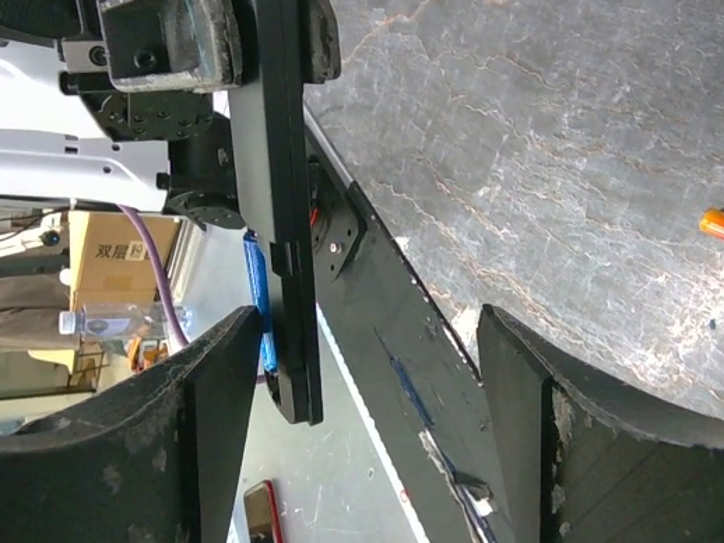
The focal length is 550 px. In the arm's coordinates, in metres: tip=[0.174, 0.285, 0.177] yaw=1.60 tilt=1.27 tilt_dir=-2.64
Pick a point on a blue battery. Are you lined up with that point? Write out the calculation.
Blue battery: at (257, 273)
Where the gripper would land if it went straight down: (366, 314)
Offset right in the picture ≈ -0.007 m
Offset up in the picture ≈ 0.010 m
Picture right, in the arm's axes = (cos(yaw), sin(yaw)) = (cos(1.60), sin(1.60)) = (-0.029, 1.000)
Picture up, in the arm's axes = (-sin(yaw), cos(yaw)) = (-1.000, -0.029)
Move = offset right × picture right + offset up × picture up = -0.007 × (-0.029, 1.000) + 0.010 × (-1.000, -0.029) = (-0.010, -0.007) m
Goal = tip + move = (0.174, 0.285) + (-0.010, -0.007) = (0.164, 0.278) m
Distance to move = √((-0.010)² + (-0.007)²) = 0.012 m
Lined up (within 0.02 m)? 0.012 < 0.02, so yes
